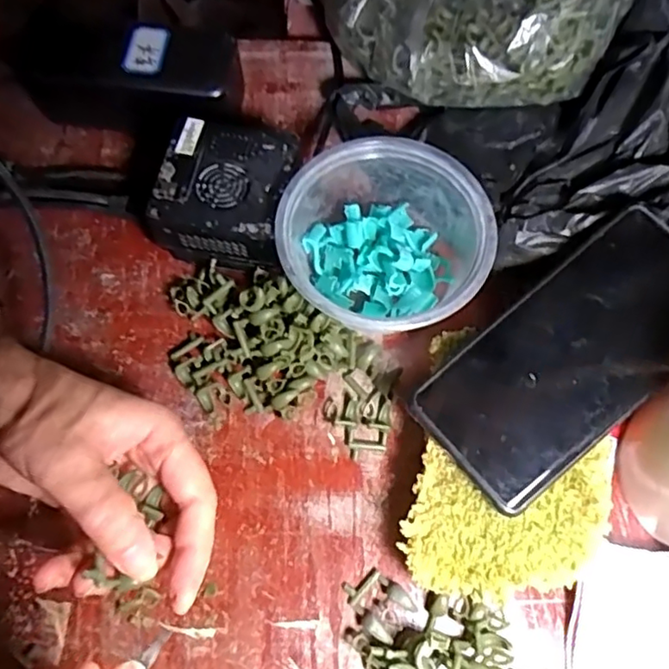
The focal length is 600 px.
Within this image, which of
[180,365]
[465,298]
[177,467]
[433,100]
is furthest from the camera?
[433,100]

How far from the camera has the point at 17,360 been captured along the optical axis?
274 millimetres

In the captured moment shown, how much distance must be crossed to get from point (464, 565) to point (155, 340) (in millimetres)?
215

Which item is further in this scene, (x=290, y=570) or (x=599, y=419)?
(x=290, y=570)

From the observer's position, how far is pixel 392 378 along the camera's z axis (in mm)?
342

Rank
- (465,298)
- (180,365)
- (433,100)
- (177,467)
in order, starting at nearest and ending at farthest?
(177,467) → (465,298) → (180,365) → (433,100)

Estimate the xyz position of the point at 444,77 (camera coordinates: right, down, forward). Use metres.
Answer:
(0.067, -0.157, 0.365)

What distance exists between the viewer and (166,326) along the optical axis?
0.36 m

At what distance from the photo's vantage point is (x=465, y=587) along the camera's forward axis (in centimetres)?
28.9

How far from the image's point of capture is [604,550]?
0.30 m

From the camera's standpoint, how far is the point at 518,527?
11.40 inches

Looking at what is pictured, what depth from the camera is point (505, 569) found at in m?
0.29

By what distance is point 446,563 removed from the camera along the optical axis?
28.9cm

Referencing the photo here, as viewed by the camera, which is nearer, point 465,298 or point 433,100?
point 465,298

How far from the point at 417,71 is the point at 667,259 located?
18.4 centimetres

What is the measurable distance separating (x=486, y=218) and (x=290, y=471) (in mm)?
176

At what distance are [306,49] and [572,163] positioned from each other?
0.705 ft

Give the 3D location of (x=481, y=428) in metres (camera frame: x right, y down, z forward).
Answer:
(0.072, 0.046, 0.291)

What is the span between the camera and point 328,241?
354mm

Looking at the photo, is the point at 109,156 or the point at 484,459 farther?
the point at 109,156

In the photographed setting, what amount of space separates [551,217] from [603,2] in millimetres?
129

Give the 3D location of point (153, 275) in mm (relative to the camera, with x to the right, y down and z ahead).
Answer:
(-114, -37, 376)
